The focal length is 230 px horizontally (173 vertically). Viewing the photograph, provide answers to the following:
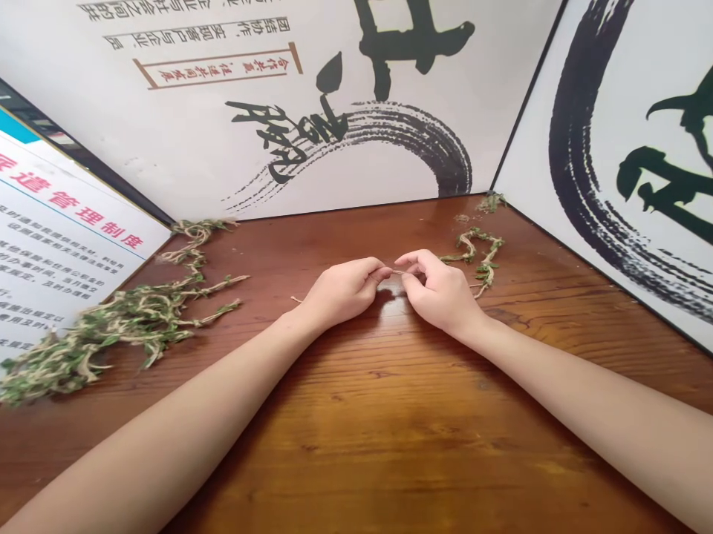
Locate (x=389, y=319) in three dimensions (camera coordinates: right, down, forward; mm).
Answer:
(43, 90, 301)

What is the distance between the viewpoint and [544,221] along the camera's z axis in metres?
0.383

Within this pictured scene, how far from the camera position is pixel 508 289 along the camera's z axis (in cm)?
30.4

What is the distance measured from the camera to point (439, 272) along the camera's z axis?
249mm

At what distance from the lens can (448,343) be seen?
0.263m

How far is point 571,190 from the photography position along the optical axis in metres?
0.312

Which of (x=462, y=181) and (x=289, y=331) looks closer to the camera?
(x=289, y=331)

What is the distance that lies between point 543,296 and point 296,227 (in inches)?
18.03

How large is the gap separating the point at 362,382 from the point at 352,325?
0.084 meters

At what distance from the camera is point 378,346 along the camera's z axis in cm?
27.5

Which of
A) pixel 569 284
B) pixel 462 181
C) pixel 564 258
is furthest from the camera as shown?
pixel 462 181

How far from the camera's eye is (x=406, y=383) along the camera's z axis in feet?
0.784

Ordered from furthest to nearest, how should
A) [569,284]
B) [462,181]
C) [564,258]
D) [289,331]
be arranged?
[462,181]
[564,258]
[569,284]
[289,331]

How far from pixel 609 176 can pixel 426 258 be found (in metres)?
0.268

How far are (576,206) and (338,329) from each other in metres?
0.411

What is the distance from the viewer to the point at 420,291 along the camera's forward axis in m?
0.244

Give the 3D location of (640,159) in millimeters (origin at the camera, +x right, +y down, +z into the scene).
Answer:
(308, -155, 225)

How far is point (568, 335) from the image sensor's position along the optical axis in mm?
251

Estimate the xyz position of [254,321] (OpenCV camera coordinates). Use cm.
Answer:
(-13.9, 10.1, 33.8)

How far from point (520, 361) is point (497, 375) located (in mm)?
49

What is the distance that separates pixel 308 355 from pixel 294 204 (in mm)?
403

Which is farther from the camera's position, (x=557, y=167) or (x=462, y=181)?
(x=462, y=181)

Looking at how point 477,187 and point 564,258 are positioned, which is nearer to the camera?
point 564,258
